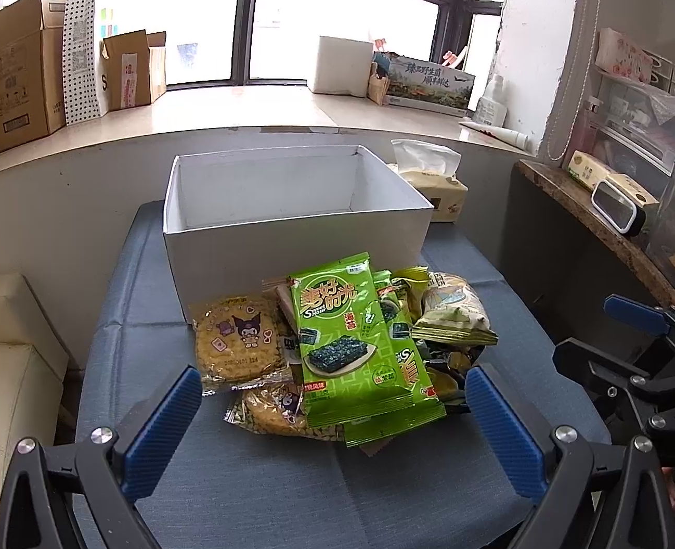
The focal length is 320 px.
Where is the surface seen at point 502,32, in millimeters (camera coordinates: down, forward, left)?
(-733, 662, -499)

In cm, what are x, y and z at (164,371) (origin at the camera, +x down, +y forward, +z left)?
(9.7, 27.4, 17.2)

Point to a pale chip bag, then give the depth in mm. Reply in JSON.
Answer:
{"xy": [454, 311], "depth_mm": 261}

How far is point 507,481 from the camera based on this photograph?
0.22m

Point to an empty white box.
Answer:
(290,210)

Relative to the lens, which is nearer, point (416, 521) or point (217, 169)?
point (416, 521)

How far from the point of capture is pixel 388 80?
2.418 ft

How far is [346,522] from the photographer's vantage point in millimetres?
196

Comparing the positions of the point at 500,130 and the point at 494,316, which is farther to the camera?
the point at 500,130

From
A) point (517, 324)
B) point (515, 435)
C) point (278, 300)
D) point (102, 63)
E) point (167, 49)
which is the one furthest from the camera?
point (167, 49)

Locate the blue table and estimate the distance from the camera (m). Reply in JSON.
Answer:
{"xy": [290, 501], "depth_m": 0.205}

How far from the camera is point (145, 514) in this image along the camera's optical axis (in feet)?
0.54

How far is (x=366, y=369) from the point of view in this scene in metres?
0.23

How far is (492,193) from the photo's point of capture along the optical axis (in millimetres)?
728

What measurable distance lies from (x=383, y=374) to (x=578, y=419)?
0.921ft

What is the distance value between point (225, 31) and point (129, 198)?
0.68 meters

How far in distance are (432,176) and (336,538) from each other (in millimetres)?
539

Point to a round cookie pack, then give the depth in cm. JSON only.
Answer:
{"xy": [236, 340], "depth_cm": 26.7}

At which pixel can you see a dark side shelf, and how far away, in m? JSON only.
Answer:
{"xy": [602, 220], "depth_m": 0.479}

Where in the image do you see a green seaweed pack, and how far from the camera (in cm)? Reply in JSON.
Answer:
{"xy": [353, 335], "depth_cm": 24.9}

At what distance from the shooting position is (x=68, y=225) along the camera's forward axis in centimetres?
47.0

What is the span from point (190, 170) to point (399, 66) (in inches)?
25.97

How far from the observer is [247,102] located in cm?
65.0
